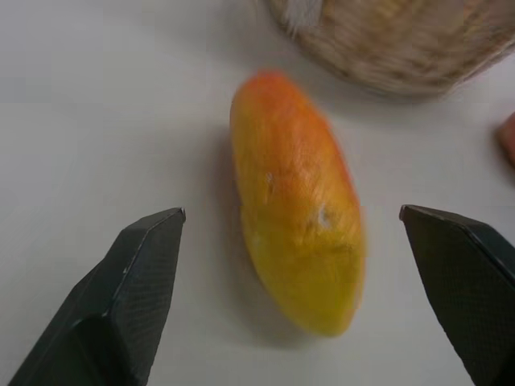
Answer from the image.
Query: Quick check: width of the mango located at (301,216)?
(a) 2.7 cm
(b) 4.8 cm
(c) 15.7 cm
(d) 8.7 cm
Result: b
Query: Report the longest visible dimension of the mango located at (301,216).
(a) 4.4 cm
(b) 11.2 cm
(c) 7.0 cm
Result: b
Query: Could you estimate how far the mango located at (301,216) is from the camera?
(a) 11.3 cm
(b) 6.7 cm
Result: a
